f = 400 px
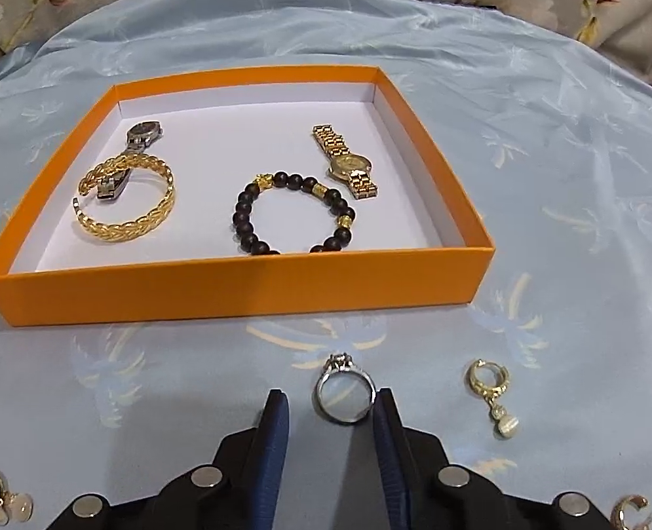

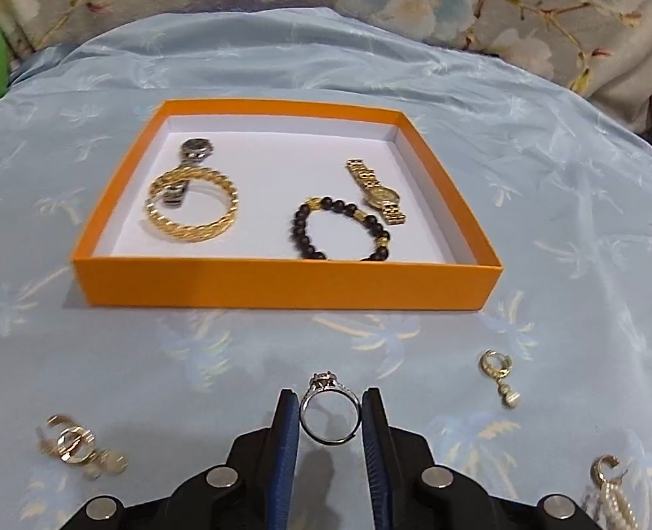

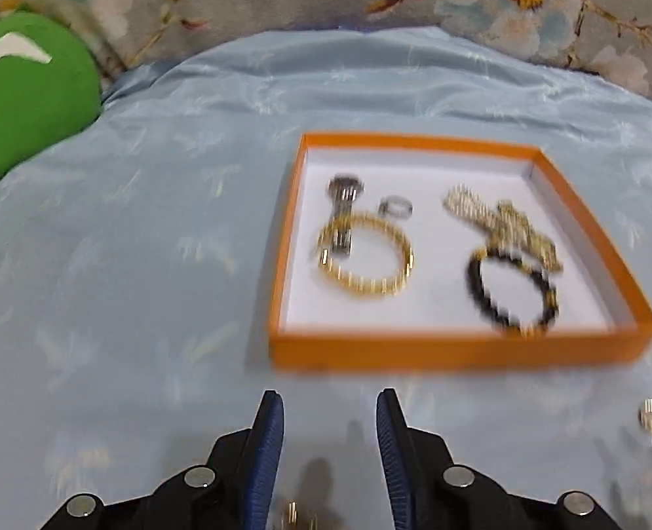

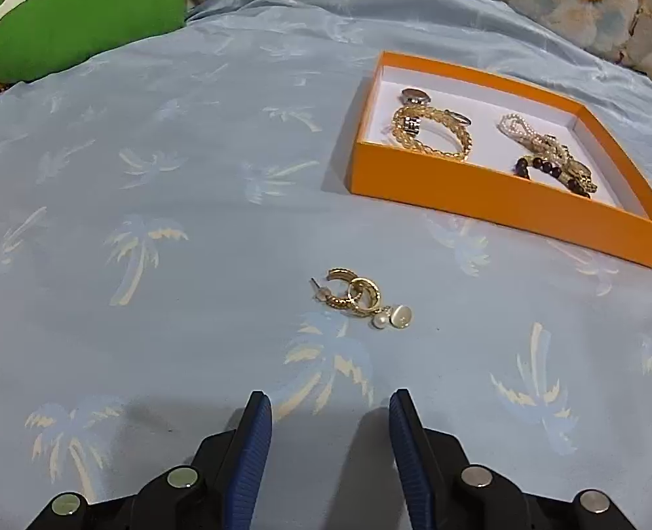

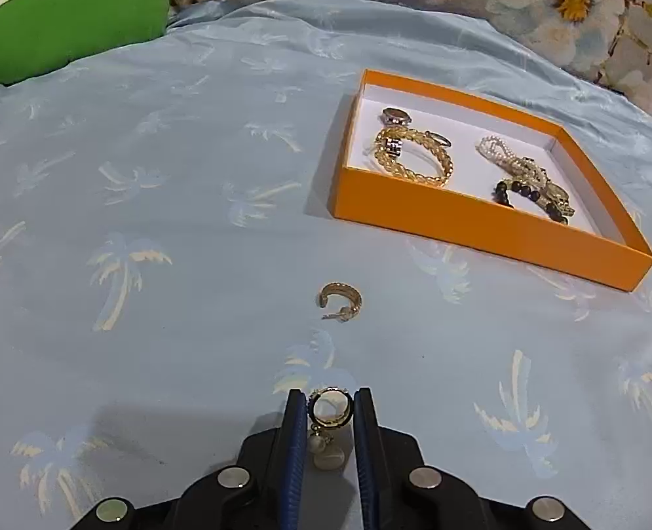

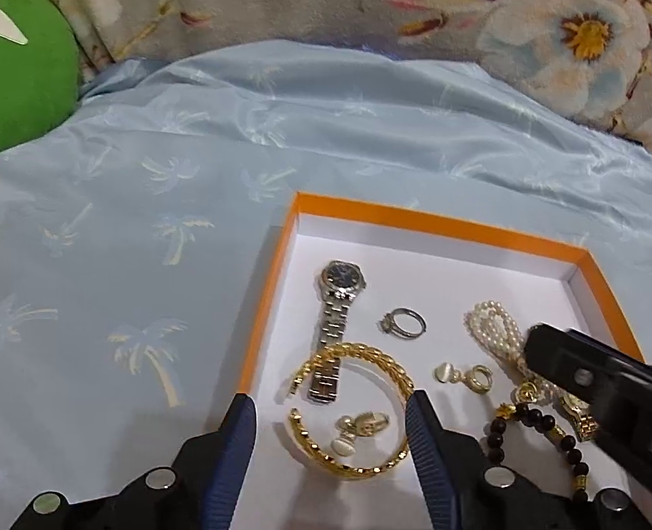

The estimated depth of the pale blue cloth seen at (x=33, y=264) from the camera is 8 in.
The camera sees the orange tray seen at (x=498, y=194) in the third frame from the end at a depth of 8 in.
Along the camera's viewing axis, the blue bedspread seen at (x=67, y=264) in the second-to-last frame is 6 in out.
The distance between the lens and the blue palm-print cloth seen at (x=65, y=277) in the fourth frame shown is 6 in.
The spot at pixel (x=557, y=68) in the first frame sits 15 in from the camera.
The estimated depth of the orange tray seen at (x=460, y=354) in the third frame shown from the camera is 7 in.
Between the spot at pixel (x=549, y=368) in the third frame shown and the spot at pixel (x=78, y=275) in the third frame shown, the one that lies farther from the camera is the spot at pixel (x=78, y=275) in the third frame shown.
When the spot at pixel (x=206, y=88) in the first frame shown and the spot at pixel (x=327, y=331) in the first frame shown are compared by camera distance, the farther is the spot at pixel (x=206, y=88) in the first frame shown.
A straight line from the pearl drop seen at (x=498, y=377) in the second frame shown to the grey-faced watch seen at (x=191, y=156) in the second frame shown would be 10 in long.
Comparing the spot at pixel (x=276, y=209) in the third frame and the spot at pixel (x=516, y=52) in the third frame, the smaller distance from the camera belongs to the spot at pixel (x=276, y=209) in the third frame.
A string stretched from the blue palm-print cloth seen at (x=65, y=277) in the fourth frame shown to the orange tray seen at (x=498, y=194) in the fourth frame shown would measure 9 in.
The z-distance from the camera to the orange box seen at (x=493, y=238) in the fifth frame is 8 in.
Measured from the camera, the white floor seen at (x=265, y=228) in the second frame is 9 in away.
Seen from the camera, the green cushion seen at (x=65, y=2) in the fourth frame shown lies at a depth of 14 in.
